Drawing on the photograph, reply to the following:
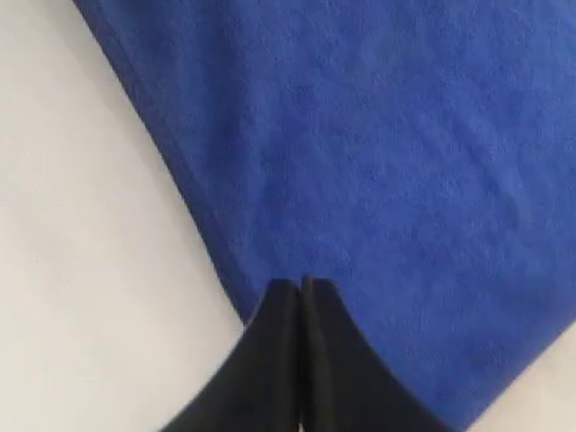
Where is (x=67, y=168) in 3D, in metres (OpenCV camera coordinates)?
(-0.089, -0.019, 0.241)

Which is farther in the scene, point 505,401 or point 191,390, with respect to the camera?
point 505,401

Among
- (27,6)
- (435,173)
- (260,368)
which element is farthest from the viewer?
(435,173)

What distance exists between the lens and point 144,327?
258mm

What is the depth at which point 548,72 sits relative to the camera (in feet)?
1.100

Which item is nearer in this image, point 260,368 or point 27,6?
point 260,368

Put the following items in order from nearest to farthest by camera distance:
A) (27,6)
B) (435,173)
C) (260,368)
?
(260,368)
(27,6)
(435,173)

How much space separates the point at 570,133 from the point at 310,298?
300mm

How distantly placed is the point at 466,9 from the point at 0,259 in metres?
0.246

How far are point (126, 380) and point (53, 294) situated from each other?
0.047 m

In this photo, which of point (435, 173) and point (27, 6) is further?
point (435, 173)

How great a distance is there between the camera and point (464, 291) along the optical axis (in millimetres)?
322

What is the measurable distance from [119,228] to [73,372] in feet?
0.193

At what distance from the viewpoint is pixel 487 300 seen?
33.0 cm

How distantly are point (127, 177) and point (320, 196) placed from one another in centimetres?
8.8

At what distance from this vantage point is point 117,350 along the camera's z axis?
25.4 cm

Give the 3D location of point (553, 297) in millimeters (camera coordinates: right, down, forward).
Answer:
(154, 47, 354)

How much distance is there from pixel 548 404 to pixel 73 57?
1.074 ft

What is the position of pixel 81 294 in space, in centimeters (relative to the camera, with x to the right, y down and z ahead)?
(-8.3, 3.1, 24.6)

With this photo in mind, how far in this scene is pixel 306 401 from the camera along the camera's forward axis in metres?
0.093

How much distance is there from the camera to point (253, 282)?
0.266 metres

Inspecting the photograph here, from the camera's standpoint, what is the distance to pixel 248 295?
0.873ft

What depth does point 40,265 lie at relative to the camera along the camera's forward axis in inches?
9.39
